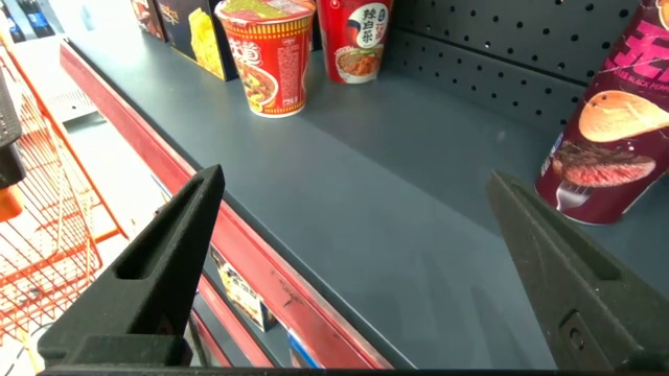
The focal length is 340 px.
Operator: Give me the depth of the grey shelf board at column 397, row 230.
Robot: Estimated at 28.5cm.
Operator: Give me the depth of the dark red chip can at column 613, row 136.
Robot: Estimated at 24.2cm.
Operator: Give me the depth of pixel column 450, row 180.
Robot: Estimated at 31.8cm.
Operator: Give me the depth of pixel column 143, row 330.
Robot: Estimated at 6.9cm.
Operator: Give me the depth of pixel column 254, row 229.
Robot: Estimated at 29.7cm.
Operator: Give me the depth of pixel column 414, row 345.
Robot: Estimated at 22.5cm.
